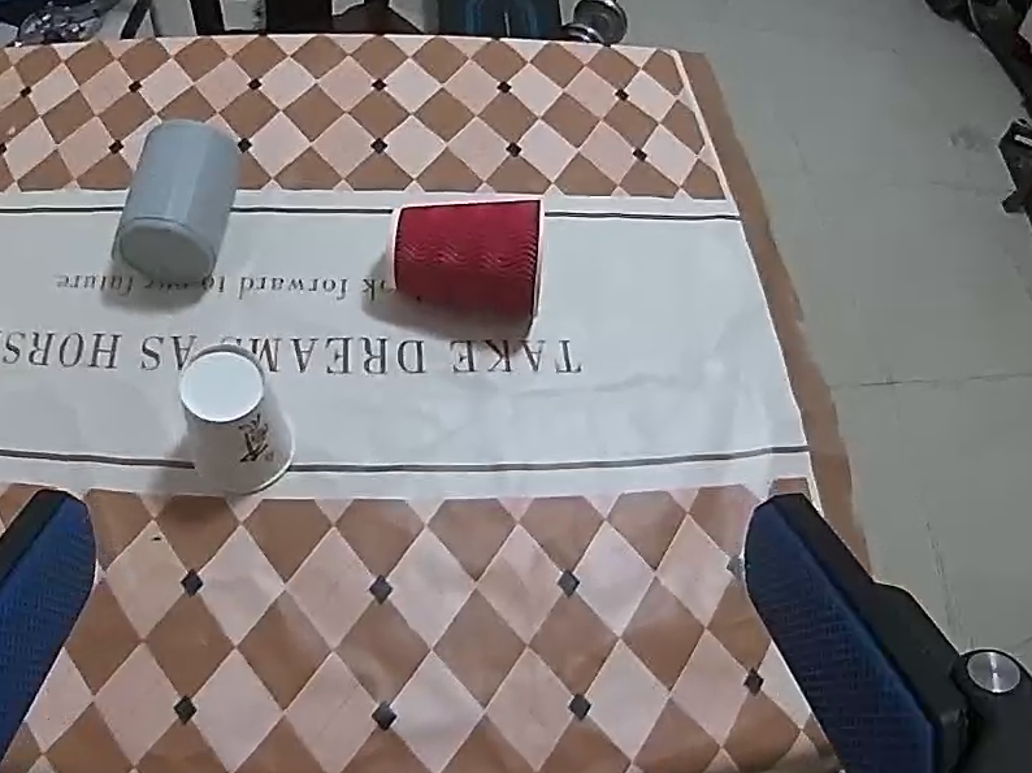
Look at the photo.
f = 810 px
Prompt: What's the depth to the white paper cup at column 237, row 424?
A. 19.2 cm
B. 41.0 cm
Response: B

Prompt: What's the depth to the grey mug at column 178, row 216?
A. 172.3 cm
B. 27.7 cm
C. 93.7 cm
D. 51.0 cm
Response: D

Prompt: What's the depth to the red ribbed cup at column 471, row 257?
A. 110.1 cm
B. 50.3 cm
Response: B

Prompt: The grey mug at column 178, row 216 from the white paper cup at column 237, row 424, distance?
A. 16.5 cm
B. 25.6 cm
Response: A

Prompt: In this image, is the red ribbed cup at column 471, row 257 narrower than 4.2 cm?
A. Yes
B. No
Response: B

